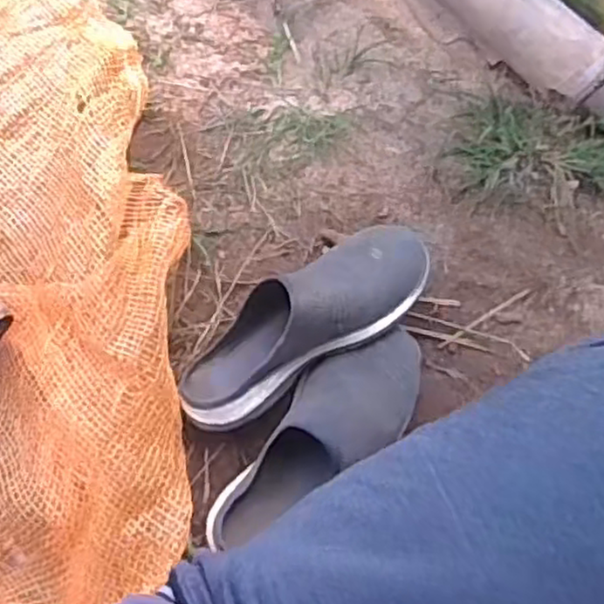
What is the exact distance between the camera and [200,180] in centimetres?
75.4

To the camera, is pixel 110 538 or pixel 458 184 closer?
pixel 110 538

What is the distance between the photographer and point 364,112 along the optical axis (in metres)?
0.789

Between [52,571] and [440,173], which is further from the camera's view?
[440,173]

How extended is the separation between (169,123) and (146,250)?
0.178 metres

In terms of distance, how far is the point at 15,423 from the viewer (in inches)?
25.72

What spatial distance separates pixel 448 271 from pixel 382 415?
0.660 feet

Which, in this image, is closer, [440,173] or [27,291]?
[27,291]

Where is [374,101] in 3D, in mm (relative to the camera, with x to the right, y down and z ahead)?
(78, -231, 799)

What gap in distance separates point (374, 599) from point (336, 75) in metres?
0.590

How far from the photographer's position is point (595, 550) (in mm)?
323

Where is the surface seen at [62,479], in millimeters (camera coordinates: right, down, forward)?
(-219, 159, 626)

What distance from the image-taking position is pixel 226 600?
41.0cm

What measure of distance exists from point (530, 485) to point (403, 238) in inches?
15.36

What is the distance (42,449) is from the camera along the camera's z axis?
63.1 centimetres

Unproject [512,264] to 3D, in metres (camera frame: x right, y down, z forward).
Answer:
(0.218, -0.043, 0.776)

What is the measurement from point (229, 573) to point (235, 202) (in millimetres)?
430

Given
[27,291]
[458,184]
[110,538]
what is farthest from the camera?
[458,184]

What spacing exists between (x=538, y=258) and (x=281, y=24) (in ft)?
1.254

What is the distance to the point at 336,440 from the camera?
2.057 feet

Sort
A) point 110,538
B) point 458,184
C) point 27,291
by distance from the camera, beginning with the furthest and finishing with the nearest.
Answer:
point 458,184 > point 27,291 > point 110,538

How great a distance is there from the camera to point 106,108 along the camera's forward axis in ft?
2.282

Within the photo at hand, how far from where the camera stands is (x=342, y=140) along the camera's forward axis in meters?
0.776
